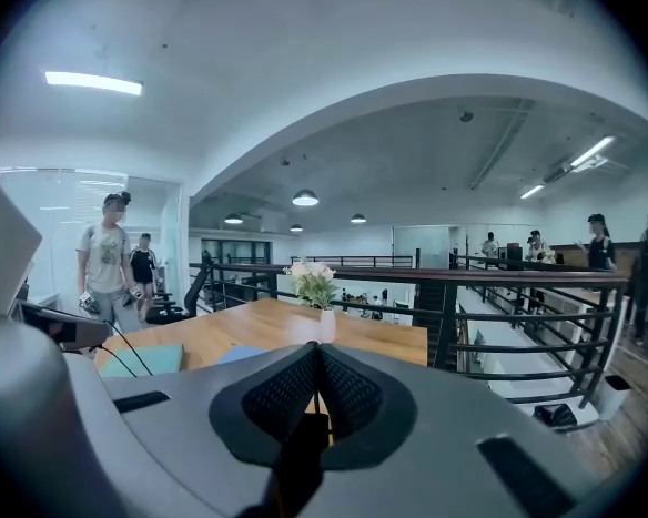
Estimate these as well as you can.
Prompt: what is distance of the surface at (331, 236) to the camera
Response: 588.6 centimetres

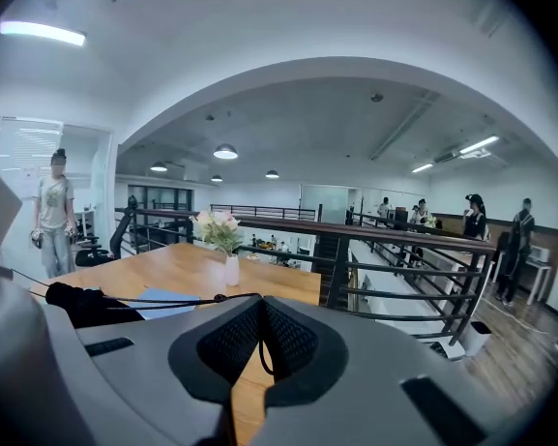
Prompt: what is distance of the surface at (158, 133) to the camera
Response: 290.7 centimetres

